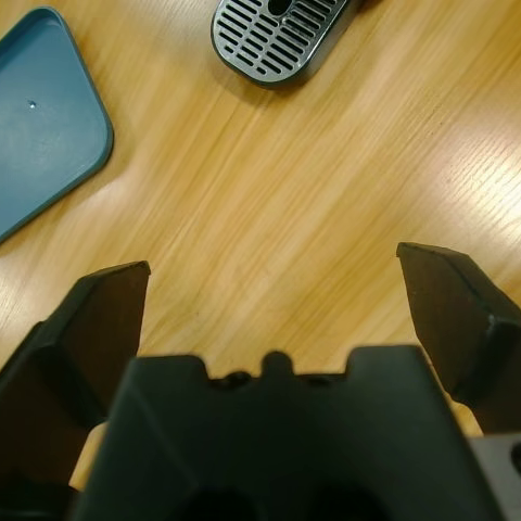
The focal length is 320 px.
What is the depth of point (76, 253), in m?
0.312
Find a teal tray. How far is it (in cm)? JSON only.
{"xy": [16, 130], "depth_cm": 31.7}
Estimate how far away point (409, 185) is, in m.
0.232
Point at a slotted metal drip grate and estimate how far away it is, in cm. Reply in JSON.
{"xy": [274, 38], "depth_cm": 22.5}
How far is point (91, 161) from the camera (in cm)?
29.7
